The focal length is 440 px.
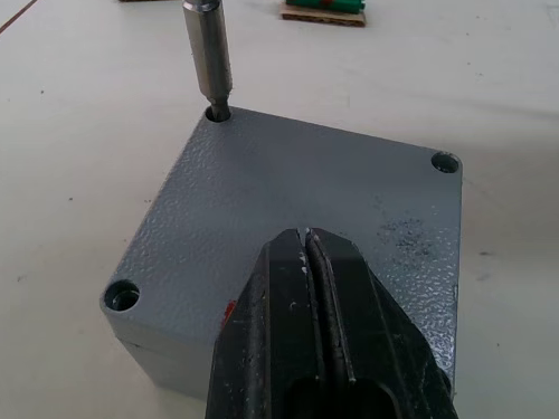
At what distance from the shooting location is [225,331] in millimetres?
68

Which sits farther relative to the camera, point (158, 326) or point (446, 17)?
point (446, 17)

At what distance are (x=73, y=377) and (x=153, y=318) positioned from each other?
0.065m

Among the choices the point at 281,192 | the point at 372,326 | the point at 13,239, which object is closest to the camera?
the point at 372,326

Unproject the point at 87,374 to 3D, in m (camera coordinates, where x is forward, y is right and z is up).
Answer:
(0.139, -0.062, -0.054)

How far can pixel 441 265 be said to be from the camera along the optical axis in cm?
10.6

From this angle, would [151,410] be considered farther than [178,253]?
Yes

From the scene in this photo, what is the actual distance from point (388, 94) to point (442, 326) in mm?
165

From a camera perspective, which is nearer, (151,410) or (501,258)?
(151,410)

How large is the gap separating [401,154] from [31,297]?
135mm

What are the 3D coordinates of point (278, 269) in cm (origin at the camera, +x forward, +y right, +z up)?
(8.0, 0.0, -1.1)

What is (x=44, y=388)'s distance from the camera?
0.136m

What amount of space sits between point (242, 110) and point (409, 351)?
0.309 ft

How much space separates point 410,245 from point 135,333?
69 mm

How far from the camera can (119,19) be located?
257mm

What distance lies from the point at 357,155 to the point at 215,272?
0.181 ft

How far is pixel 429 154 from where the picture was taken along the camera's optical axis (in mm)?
131

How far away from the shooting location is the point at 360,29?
268 mm

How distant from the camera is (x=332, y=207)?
0.389 ft

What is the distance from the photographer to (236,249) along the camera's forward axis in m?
0.108

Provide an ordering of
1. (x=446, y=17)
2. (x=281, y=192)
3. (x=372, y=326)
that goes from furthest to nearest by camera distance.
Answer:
(x=446, y=17) > (x=281, y=192) > (x=372, y=326)

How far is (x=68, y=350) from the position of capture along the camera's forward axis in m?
0.143

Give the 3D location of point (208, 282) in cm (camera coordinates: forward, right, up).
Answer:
(10.2, -1.7, -1.7)
